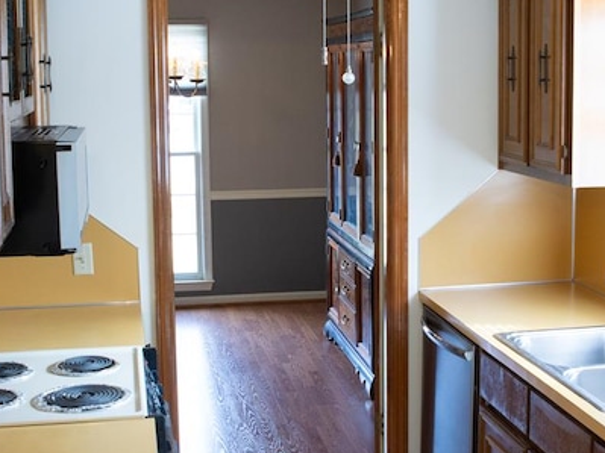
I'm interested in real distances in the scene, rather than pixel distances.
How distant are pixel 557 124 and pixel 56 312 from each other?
1.77m

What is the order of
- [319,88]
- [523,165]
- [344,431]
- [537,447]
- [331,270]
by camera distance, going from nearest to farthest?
1. [537,447]
2. [523,165]
3. [344,431]
4. [331,270]
5. [319,88]

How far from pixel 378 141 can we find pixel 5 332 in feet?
4.81

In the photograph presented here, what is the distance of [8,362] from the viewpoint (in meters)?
3.24

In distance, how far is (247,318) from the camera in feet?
24.2

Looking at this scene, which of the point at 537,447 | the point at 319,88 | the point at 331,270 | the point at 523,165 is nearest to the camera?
the point at 537,447

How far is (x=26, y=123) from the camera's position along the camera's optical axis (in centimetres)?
324

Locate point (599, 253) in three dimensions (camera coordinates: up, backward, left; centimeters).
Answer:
(-10, -396, -105)

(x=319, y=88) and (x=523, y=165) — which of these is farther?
(x=319, y=88)

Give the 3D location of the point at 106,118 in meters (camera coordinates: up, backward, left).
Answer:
(0.36, -3.82, 0.66)

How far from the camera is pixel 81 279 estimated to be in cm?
393

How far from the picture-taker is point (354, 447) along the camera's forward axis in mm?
4908

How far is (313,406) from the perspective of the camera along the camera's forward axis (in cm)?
552

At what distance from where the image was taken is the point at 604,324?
3514 mm

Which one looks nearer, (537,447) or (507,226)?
(537,447)

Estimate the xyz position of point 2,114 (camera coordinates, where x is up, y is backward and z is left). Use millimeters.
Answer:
(223, -2271, 596)

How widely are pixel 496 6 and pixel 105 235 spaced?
1574 mm

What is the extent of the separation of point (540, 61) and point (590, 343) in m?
0.91

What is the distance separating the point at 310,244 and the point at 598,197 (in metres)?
3.98

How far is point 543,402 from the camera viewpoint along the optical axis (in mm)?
2972

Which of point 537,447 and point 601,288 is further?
point 601,288

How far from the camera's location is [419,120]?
3.97 meters

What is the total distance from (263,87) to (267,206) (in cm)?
81
